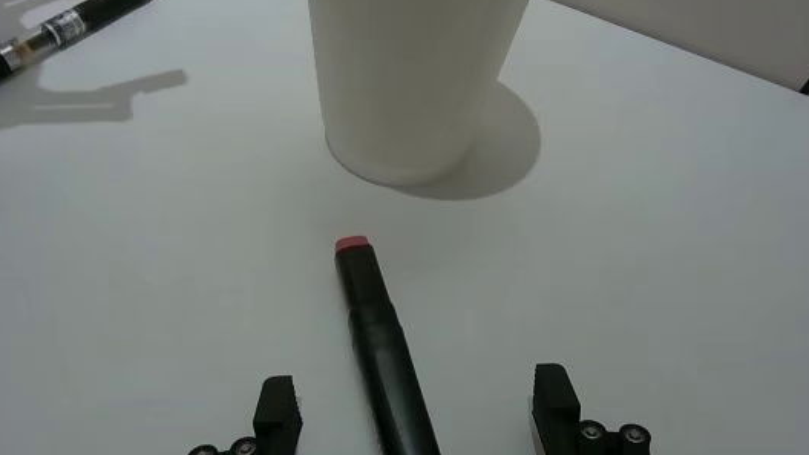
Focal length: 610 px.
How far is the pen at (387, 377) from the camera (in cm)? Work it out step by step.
True size ≈ 1.7 cm
Edges: (363, 385), (414, 370)
Size in the image = sqrt((414 - 363)^2 + (385 - 370)^2) = 53 px
Distance from the camera = focal length * true size / size in the image = 610 * 1.7 / 53 = 19.6 cm
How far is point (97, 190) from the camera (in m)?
0.24
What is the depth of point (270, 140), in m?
0.27
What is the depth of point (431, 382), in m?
0.21
